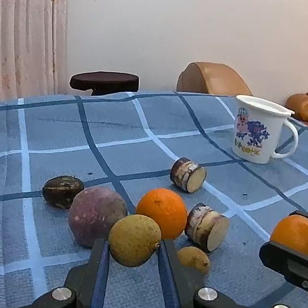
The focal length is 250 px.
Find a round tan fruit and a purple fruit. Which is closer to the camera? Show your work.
Round tan fruit: at (135, 241), depth ≈ 11.5 cm
Purple fruit: at (96, 216), depth ≈ 18.7 cm
Comparison: 11.5 < 18.7
Closer: round tan fruit
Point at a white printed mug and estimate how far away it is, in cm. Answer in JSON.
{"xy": [258, 135], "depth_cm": 35.2}
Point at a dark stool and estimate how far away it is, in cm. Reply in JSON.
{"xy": [104, 82], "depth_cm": 197.1}
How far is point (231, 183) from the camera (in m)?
0.31
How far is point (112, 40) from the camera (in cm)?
227.2
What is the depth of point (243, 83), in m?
1.31
